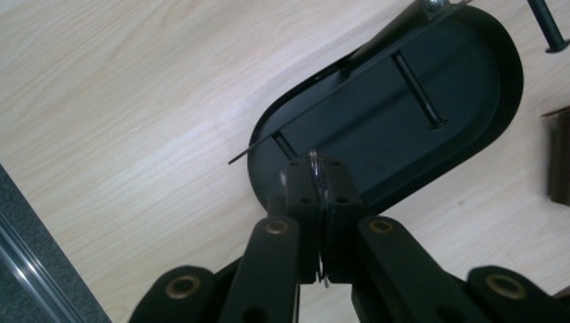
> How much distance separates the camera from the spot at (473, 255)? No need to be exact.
33 cm
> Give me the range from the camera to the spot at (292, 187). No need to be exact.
9 cm
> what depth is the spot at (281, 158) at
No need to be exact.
31 cm
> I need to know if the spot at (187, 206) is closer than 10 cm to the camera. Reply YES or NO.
NO
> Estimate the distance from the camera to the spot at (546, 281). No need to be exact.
33 cm
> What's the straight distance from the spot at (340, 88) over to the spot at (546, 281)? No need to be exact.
32 cm
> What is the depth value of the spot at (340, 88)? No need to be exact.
31 cm
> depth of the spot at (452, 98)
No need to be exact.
31 cm
